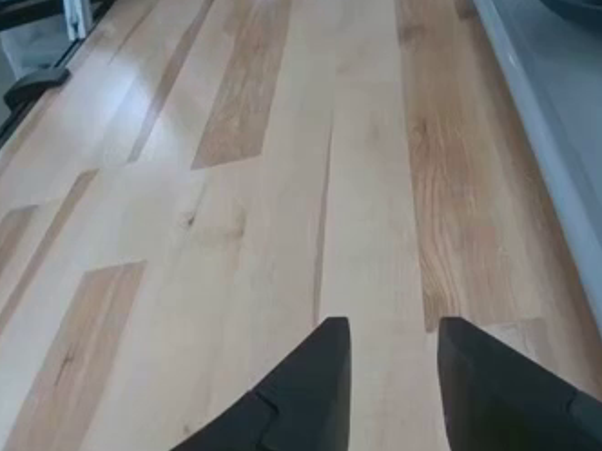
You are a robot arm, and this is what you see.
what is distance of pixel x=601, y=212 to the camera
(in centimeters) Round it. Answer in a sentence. From the viewpoint of this photo, pixel x=601, y=212 is 23 cm away.
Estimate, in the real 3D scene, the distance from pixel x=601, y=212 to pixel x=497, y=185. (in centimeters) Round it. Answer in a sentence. Measured in 3D, the distance from pixel x=601, y=212 to pixel x=497, y=185 is 5 cm.
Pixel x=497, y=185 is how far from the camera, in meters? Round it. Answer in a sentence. The camera sees pixel x=497, y=185 at a depth of 0.27 m.
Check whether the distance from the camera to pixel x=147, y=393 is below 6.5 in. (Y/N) N
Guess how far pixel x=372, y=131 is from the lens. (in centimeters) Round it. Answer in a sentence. The camera is separated from pixel x=372, y=131 by 34 cm.
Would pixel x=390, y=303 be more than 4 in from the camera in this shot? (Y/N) Y
